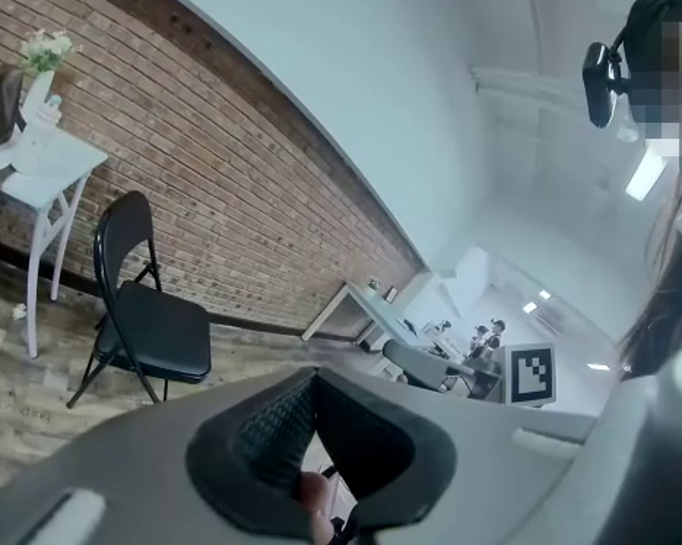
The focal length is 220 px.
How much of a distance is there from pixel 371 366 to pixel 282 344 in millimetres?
1435

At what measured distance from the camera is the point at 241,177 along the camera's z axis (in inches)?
38.85

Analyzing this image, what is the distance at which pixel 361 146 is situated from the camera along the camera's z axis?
114.8 centimetres

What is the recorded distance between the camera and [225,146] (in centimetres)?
85.3

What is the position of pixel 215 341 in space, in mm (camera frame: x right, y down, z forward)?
(-816, 464, 1286)

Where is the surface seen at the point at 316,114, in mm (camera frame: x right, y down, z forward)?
(-103, -743, 893)

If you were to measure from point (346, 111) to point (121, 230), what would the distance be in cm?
108.9

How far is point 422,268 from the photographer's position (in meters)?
2.98

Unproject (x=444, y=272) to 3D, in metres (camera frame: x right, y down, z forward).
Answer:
(1.434, 0.007, 2.949)

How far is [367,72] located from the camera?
0.89 meters

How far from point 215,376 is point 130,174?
1.13 m

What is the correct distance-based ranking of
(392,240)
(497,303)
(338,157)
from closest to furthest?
(338,157) → (392,240) → (497,303)

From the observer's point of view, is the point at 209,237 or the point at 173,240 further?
the point at 209,237

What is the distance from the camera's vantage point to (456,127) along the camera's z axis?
152.9 cm

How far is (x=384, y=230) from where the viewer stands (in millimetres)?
1957

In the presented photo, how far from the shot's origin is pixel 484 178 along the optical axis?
7.626 feet

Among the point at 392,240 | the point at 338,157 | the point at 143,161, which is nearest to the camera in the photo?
the point at 143,161

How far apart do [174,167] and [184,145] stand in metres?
0.11

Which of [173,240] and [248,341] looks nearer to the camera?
[173,240]

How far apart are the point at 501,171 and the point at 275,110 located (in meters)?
3.07

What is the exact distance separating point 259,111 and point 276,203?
1.657 ft

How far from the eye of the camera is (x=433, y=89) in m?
1.18

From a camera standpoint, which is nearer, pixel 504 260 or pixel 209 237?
pixel 209 237
